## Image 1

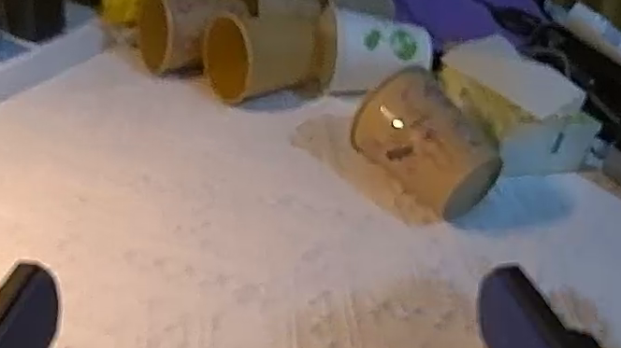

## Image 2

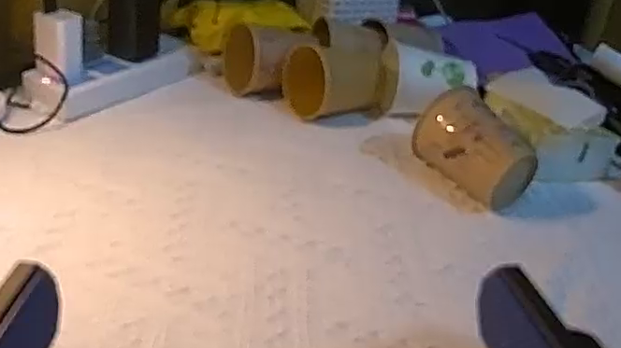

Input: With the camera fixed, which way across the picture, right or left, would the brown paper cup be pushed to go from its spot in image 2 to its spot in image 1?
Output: Left.
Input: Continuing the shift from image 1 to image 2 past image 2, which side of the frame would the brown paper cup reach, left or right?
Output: Right.
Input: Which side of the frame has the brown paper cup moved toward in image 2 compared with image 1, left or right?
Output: Right.
